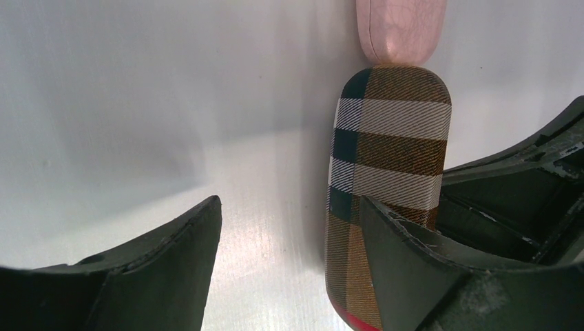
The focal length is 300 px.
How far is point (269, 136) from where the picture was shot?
17.5cm

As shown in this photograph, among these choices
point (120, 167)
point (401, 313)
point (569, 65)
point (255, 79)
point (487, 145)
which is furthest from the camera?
point (569, 65)

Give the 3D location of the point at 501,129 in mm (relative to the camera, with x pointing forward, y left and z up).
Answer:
(305, -214, 40)

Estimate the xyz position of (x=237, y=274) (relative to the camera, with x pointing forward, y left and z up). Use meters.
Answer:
(0.185, 0.035, -0.066)

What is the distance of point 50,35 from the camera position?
11.7 cm

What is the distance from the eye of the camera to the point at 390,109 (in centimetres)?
13.6

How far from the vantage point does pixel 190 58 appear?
0.144 m

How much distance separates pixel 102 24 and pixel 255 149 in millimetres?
91

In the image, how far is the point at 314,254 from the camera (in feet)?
0.701

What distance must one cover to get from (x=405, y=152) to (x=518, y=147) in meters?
0.089

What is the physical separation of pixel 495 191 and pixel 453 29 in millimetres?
145

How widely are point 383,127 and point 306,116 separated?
0.058m

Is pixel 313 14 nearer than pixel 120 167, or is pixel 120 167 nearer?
pixel 120 167

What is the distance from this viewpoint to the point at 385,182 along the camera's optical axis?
5.66 inches

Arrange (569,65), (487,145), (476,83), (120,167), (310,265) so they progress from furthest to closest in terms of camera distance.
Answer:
(569,65) > (487,145) > (476,83) > (310,265) > (120,167)

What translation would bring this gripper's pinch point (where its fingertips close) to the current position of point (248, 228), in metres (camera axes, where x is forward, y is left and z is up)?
(0.033, 0.026, -0.020)

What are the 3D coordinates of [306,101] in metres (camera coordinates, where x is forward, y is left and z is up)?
(0.182, -0.008, 0.041)

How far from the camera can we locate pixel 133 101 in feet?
0.447

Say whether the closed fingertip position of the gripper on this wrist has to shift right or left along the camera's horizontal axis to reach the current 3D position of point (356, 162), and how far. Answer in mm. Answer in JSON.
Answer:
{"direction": "right", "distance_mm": 34}

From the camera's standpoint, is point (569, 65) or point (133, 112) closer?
point (133, 112)

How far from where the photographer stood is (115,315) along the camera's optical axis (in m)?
0.062

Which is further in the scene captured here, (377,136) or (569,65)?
(569,65)

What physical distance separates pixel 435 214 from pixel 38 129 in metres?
0.183

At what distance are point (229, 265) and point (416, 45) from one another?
173mm

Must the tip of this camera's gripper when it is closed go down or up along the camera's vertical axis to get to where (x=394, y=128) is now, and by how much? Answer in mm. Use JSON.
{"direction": "up", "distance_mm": 35}

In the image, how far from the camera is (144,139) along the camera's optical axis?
0.142 m

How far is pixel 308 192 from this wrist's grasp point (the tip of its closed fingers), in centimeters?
5.0
